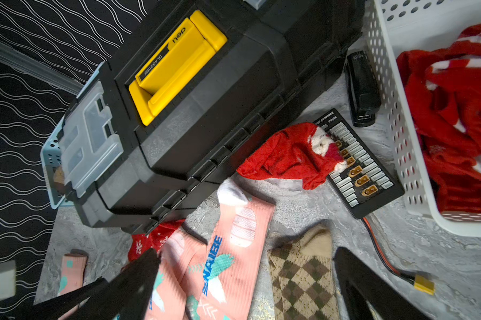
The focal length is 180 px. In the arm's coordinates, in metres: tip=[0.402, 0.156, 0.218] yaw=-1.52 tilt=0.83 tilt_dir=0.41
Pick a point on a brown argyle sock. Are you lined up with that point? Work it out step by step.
Brown argyle sock: pixel (300, 261)
Where the gripper would land if lowered straight down: (297, 232)
Gap right in the image ≈ 0.003 m
Gap up in the image ≈ -0.035 m
Image right, in the arm's axes = (cos(yaw), sin(yaw)) = (cos(-1.52), sin(-1.52)) = (0.051, -0.999)
Image up, in the arm's axes = (-sin(yaw), cos(yaw)) = (0.999, 0.051)
Move = gap right * image right + gap up * image up = 0.003 * (0.051, -0.999) + (-0.035) * (0.999, 0.051) = (-0.035, -0.005) m
Goal = tip + move = (0.402, 0.156) + (-0.035, -0.005) = (0.367, 0.151) m
Distance to move = sqrt((-0.035)^2 + (-0.005)^2) = 0.035 m
Lined up (within 0.02 m)? 0.035 >= 0.02, so no
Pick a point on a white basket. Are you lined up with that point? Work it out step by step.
White basket: pixel (426, 29)
Where the gripper would land if lowered straight down: (297, 232)
Gap right in the image ≈ 0.210 m
Gap up in the image ≈ 0.275 m
Image right, in the arm's axes = (cos(yaw), sin(yaw)) = (cos(-1.52), sin(-1.52)) = (0.051, -0.999)
Image up, in the arm's axes = (-sin(yaw), cos(yaw)) = (0.999, 0.051)
Move = gap right * image right + gap up * image up = 0.210 * (0.051, -0.999) + 0.275 * (0.999, 0.051) = (0.285, -0.196) m
Goal = tip + move = (0.402, 0.156) + (0.285, -0.196) = (0.687, -0.040) m
Distance to move = sqrt(0.285^2 + (-0.196)^2) = 0.346 m
Lined up (within 0.02 m)? 0.346 >= 0.02, so no
